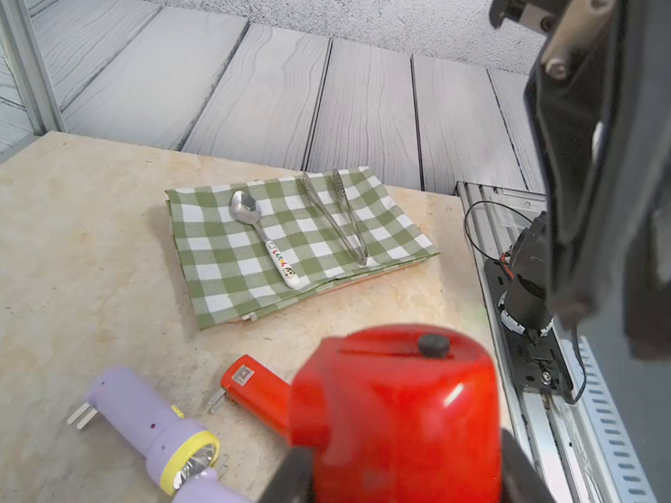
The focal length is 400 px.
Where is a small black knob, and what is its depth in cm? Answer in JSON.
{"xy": [432, 346], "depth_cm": 7.7}
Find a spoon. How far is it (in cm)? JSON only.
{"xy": [262, 235], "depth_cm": 51.8}
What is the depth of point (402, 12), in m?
0.610
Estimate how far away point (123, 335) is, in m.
0.398
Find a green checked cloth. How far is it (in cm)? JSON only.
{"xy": [230, 267], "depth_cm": 47.2}
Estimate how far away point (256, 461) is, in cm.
33.9
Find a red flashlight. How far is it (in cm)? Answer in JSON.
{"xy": [397, 408], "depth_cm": 6.4}
